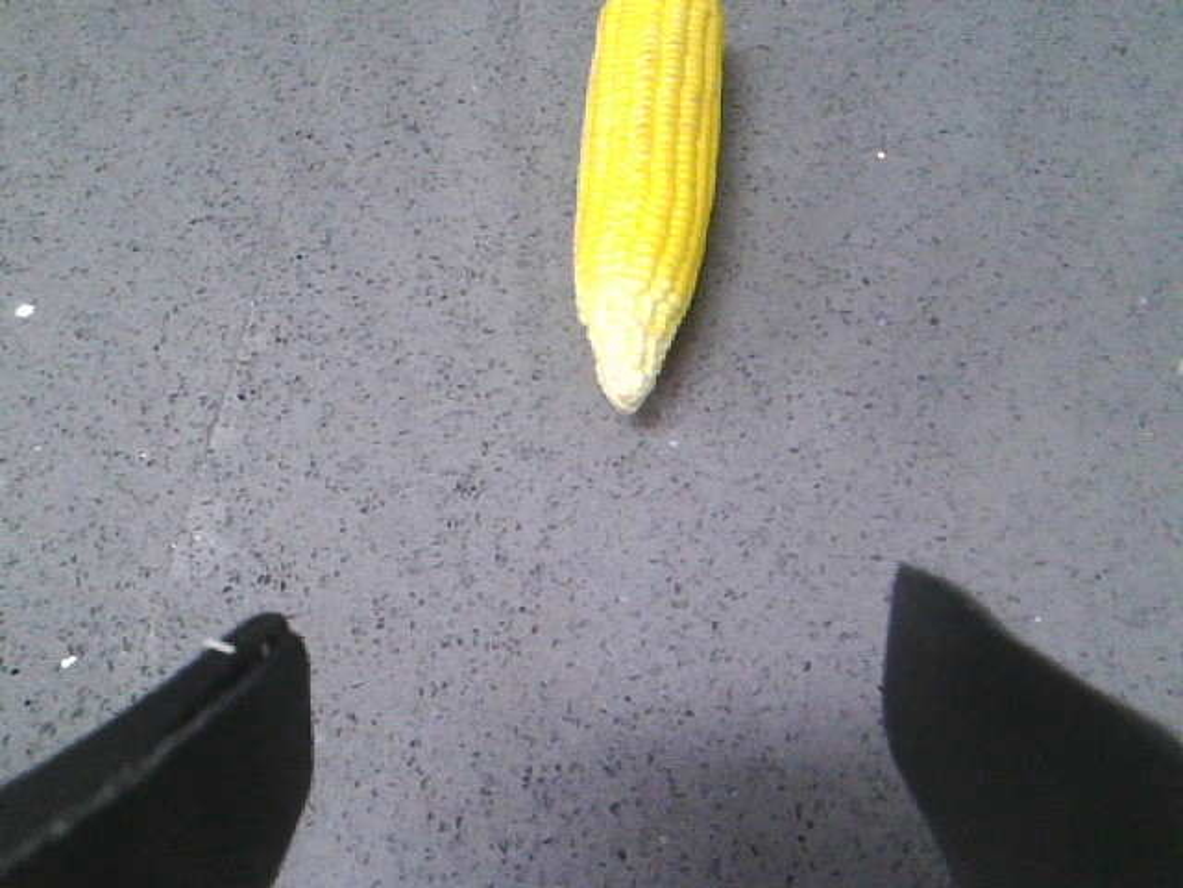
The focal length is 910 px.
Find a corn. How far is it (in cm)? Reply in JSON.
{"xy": [655, 84], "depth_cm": 31.2}
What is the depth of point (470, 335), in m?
0.314
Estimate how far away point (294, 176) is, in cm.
35.4
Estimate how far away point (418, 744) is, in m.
0.245
